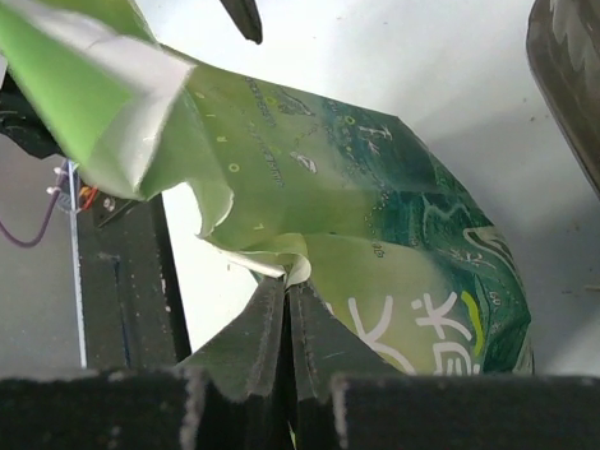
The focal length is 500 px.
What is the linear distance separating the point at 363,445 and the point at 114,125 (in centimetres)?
11.6

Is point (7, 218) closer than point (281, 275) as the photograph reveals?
No

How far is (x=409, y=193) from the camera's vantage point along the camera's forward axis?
0.23 metres

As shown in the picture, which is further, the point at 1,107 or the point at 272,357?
the point at 1,107

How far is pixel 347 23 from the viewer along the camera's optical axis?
44.6 centimetres

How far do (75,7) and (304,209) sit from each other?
97 mm

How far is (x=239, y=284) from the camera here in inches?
16.74

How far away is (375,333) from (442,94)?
266 mm

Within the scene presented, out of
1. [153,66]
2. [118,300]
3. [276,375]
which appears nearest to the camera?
[276,375]

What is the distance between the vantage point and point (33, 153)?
51.2 cm

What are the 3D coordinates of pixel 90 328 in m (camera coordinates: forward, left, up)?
(0.515, 0.219, -0.108)

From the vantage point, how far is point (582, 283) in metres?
0.28

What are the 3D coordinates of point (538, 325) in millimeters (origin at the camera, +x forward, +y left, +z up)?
(290, -138, -58)

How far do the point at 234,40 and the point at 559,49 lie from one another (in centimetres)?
35.8

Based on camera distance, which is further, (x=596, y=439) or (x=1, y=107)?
(x=1, y=107)

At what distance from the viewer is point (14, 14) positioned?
4.97 inches

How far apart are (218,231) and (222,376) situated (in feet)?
0.25

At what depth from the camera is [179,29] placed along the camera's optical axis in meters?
0.60

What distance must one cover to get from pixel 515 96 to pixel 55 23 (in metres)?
0.30

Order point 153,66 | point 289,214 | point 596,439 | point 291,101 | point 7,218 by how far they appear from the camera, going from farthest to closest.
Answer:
point 7,218 > point 291,101 > point 289,214 > point 153,66 > point 596,439

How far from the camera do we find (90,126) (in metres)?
0.12

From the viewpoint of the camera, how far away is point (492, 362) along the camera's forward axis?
0.19 meters

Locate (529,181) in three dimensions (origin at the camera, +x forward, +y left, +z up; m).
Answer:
(0.317, -0.145, 0.027)
